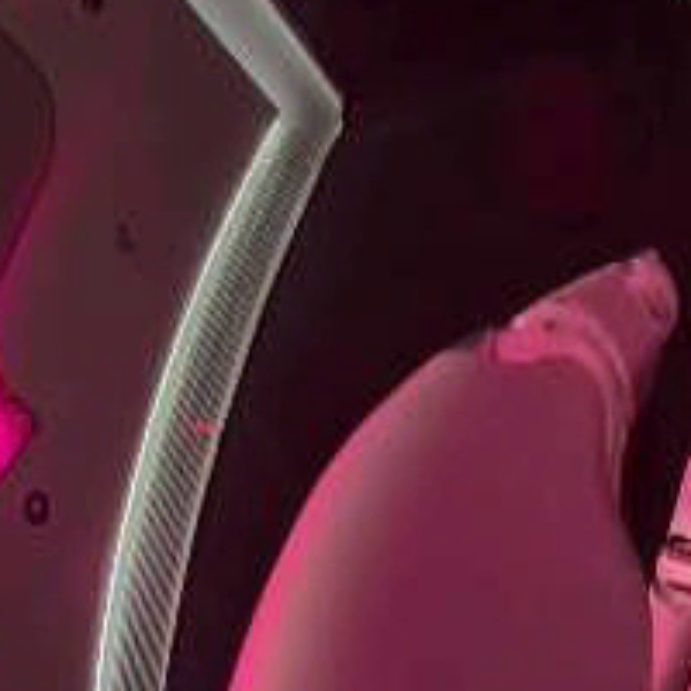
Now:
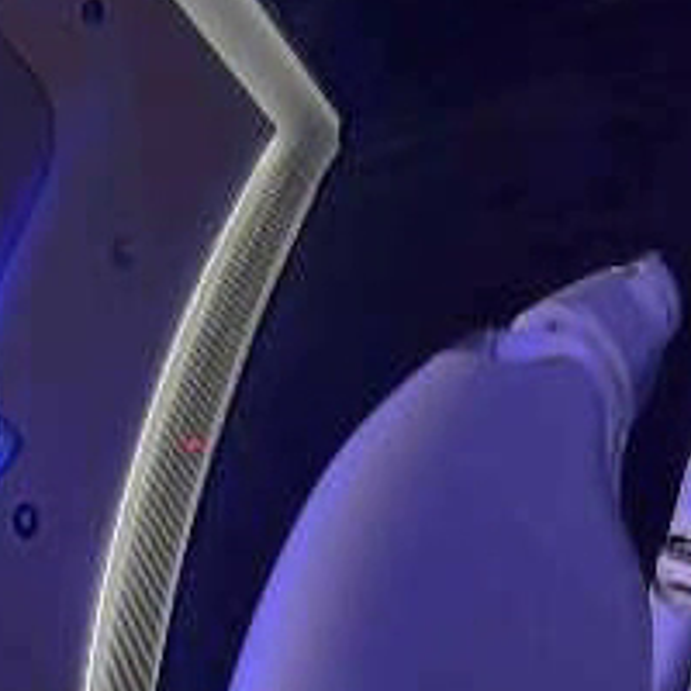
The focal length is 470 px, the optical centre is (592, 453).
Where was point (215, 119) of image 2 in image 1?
[218, 104]
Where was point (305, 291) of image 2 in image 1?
[309, 274]
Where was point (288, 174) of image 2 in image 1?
[291, 156]
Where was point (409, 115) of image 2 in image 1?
[411, 97]
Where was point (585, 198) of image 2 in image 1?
[587, 177]
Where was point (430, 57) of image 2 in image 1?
[431, 38]
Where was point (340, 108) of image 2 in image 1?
[342, 90]
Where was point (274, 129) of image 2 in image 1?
[277, 112]
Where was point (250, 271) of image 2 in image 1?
[254, 255]
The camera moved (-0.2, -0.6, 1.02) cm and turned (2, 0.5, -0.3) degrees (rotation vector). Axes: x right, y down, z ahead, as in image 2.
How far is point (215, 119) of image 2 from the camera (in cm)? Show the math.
Match in image 1: (218, 104)
Lens distortion: too large to triangulate
Depth by eye ≈ 102.8 cm
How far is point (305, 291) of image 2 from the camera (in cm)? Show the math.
Match in image 1: (309, 274)
Lens distortion: too large to triangulate
Depth by eye ≈ 110.9 cm
